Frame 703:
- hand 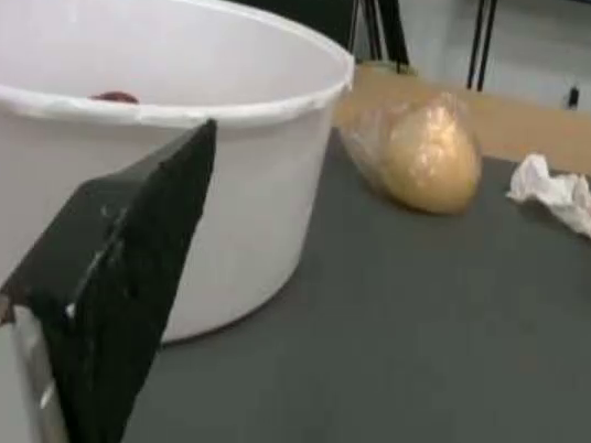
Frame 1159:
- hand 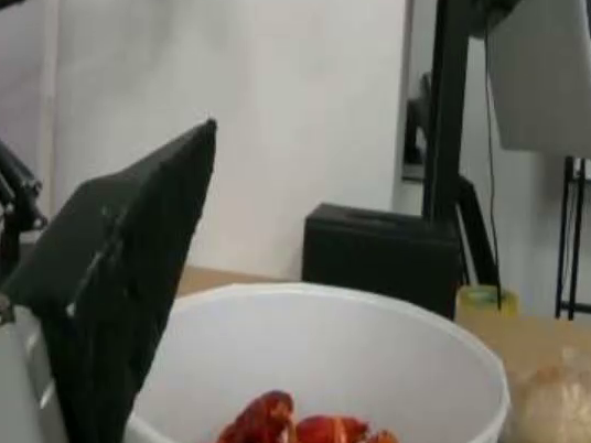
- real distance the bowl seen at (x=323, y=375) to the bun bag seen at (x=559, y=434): 18.0 cm
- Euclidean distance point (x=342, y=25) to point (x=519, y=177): 231.4 cm
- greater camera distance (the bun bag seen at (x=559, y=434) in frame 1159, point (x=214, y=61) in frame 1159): point (x=214, y=61) in frame 1159
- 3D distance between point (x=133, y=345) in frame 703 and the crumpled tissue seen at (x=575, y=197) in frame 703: 42.4 cm
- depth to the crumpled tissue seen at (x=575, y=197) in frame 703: 42.7 cm
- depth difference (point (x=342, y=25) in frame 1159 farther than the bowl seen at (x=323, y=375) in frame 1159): 36.2 cm
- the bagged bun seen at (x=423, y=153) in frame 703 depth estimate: 38.8 cm
